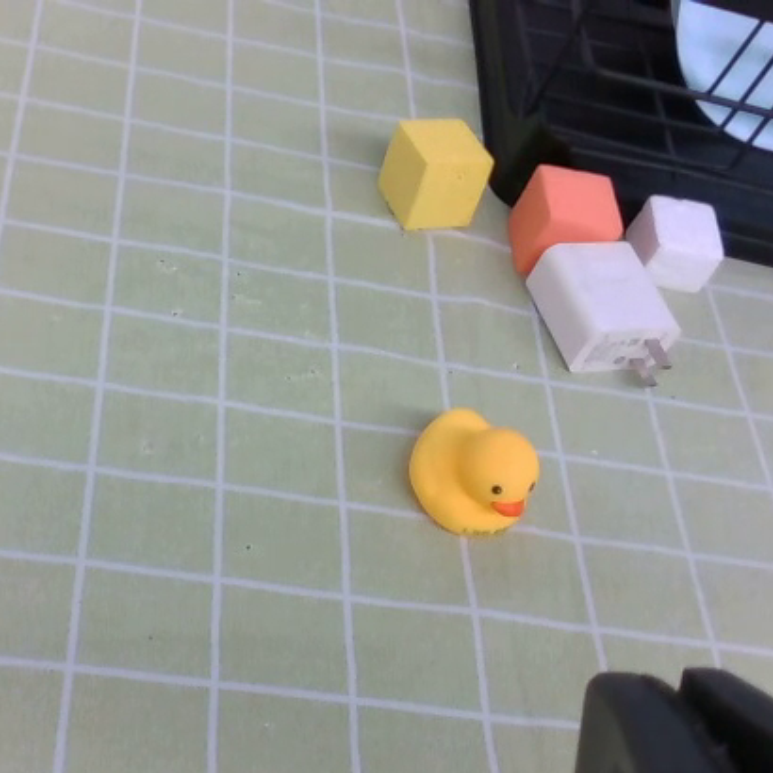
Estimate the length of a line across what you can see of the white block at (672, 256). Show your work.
True size ≈ 4.1 cm
Edge pixels: (668, 287), (681, 201)
Size in the image = sqrt((681 - 668)^2 + (287 - 201)^2) = 87 px
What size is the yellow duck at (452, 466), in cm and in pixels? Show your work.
True size ≈ 4.8 cm
Edge pixels: (413, 448), (525, 501)
Size in the image = sqrt((525 - 413)^2 + (501 - 448)^2) = 124 px
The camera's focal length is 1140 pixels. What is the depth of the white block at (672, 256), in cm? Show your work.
Depth = focal length * true size / size in the image = 1140 * 4.1 / 87 = 53.7 cm
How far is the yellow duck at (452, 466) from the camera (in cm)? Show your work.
Depth = focal length * true size / size in the image = 1140 * 4.8 / 124 = 44.1 cm
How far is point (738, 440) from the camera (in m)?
0.50
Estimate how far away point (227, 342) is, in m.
0.46
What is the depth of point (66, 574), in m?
0.39
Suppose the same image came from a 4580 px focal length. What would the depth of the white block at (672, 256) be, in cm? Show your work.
Depth = focal length * true size / size in the image = 4580 * 4.1 / 87 = 215.8 cm
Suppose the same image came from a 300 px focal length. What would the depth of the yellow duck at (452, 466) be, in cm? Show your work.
Depth = focal length * true size / size in the image = 300 * 4.8 / 124 = 11.6 cm
